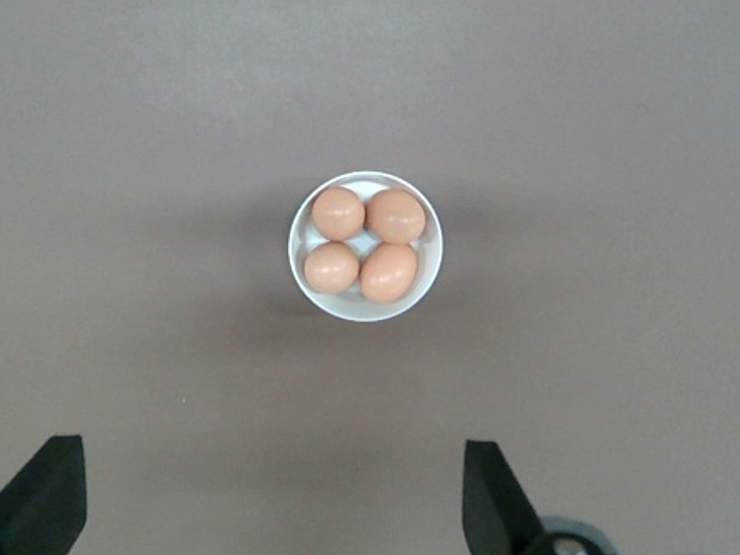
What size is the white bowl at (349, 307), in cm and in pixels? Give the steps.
Real span ≈ 12.2 cm
Edges: (289, 246), (442, 246)
Span in pixels = 442 − 289 = 153 px
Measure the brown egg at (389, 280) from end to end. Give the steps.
Real span ≈ 4.6 cm
Edges: (389, 244), (389, 302)
Span in pixels = 302 − 244 = 58 px
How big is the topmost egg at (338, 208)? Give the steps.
Real span ≈ 4.1 cm
Edges: (338, 187), (338, 240)
Span in pixels = 240 − 187 = 53 px
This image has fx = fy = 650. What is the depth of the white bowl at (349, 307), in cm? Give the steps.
Distance = focal length × real span ÷ span in pixels = 650 × 12.2 ÷ 153 = 51.8 cm
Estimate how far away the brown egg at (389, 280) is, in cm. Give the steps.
Distance = focal length × real span ÷ span in pixels = 650 × 4.6 ÷ 58 = 51.6 cm
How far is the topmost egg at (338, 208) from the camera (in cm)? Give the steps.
Distance = focal length × real span ÷ span in pixels = 650 × 4.1 ÷ 53 = 50.3 cm
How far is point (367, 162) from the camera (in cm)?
53.7
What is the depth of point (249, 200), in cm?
54.1
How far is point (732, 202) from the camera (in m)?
0.548
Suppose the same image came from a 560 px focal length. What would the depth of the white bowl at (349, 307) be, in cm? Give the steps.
Distance = focal length × real span ÷ span in pixels = 560 × 12.2 ÷ 153 = 44.7 cm
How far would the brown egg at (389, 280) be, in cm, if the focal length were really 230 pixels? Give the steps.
Distance = focal length × real span ÷ span in pixels = 230 × 4.6 ÷ 58 = 18.2 cm
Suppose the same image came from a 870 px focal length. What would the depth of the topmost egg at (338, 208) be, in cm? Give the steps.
Distance = focal length × real span ÷ span in pixels = 870 × 4.1 ÷ 53 = 67.3 cm
